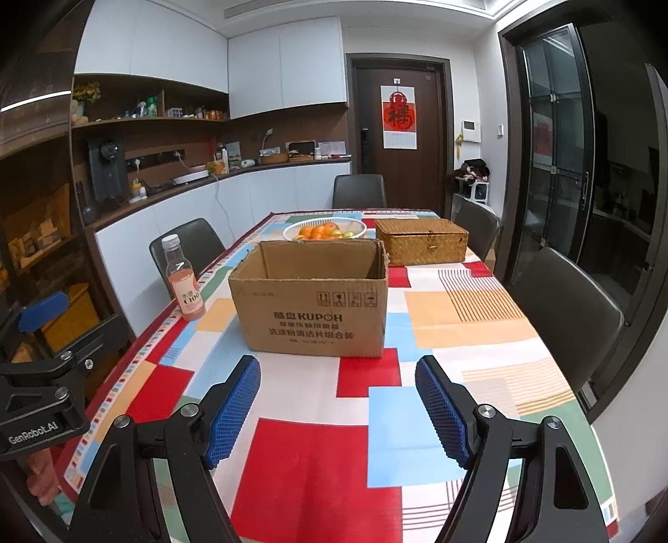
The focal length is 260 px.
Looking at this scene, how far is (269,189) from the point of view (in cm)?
208.0

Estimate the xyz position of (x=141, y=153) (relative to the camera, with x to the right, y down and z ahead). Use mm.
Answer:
(-1324, -905, 1182)

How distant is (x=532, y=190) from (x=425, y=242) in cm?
151.8

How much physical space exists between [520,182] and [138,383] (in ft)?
7.605

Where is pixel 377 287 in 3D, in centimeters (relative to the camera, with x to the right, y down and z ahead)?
(5.1, -0.1, 33.3)

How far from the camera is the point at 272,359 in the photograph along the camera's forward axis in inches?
16.48

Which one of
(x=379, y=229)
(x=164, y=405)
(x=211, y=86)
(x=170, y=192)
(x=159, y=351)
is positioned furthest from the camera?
(x=211, y=86)

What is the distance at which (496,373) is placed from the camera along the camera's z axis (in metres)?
0.349

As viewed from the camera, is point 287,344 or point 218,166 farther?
point 218,166

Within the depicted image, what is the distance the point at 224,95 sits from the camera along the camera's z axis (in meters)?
1.618

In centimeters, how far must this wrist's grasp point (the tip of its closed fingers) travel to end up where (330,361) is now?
29.3

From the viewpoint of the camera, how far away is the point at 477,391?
327mm

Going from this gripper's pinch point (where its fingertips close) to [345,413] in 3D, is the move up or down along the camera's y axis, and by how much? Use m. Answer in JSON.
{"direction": "down", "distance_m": 0.134}

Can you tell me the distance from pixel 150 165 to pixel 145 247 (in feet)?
2.707

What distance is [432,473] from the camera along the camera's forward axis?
0.231 metres

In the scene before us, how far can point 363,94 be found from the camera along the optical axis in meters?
1.968

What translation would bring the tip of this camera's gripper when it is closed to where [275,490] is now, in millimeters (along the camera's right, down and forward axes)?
(-73, 198, 95)

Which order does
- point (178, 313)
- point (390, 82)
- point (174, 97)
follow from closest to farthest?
1. point (178, 313)
2. point (174, 97)
3. point (390, 82)

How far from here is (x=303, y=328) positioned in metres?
0.388

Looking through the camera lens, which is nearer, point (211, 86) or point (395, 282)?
point (395, 282)

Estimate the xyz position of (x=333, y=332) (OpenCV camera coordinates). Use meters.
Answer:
(-0.007, 0.067, 0.385)

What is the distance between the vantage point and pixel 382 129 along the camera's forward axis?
213.7cm

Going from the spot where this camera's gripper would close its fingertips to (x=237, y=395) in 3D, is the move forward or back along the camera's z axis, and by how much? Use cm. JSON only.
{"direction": "back", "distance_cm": 3.9}

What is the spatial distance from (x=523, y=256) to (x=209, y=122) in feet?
9.291

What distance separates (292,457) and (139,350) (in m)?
0.414

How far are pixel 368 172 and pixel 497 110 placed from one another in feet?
4.657

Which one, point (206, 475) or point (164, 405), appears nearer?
point (206, 475)
